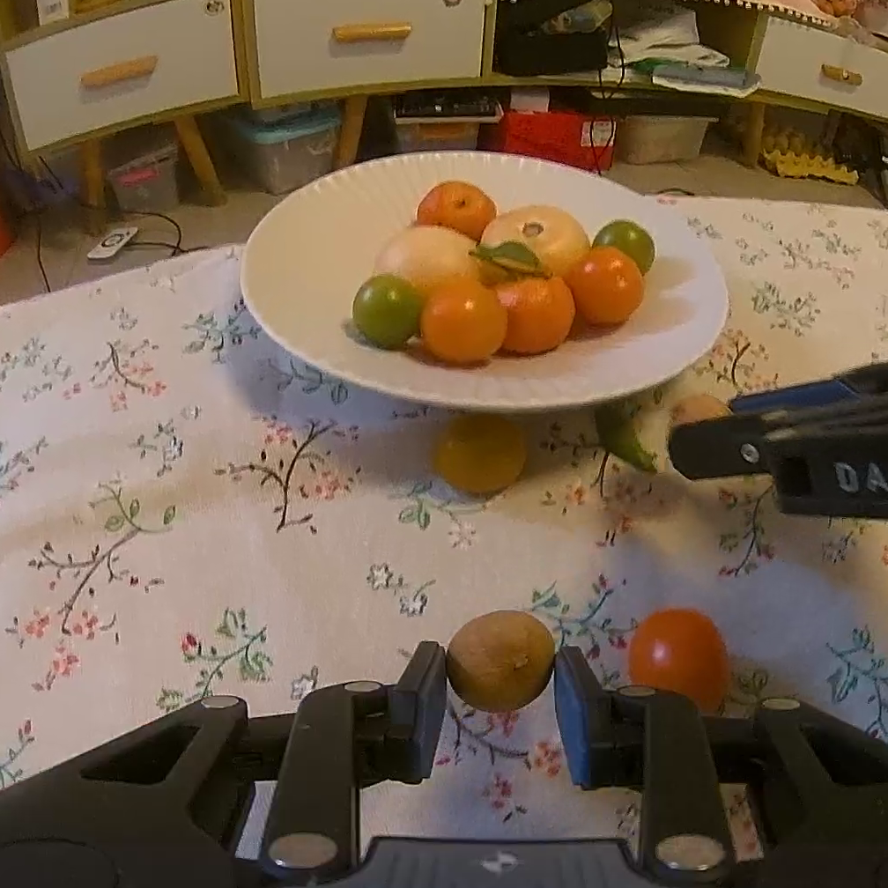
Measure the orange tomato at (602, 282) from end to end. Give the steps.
Physical size ≈ 3.1 cm
Edges: (581, 260), (632, 314)
Size in pixels = √((632 − 581)² + (314 − 260)²) = 74 px
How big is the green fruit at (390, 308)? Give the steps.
Physical size ≈ 2.6 cm
Edges: (363, 336), (412, 286)
Size in pixels = √((412 − 363)² + (336 − 286)²) = 70 px
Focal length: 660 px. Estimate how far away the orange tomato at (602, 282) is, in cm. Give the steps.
Depth = focal length × physical size / size in pixels = 660 × 3.1 / 74 = 27.6 cm
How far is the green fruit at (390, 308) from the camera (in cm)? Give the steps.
Depth = focal length × physical size / size in pixels = 660 × 2.6 / 70 = 24.5 cm
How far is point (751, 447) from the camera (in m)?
0.173
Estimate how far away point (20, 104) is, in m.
0.649
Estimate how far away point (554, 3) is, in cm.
82.2
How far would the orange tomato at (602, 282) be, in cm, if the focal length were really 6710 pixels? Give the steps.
Depth = focal length × physical size / size in pixels = 6710 × 3.1 / 74 = 281.1 cm
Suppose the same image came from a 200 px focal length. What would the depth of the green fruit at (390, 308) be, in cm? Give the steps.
Depth = focal length × physical size / size in pixels = 200 × 2.6 / 70 = 7.4 cm
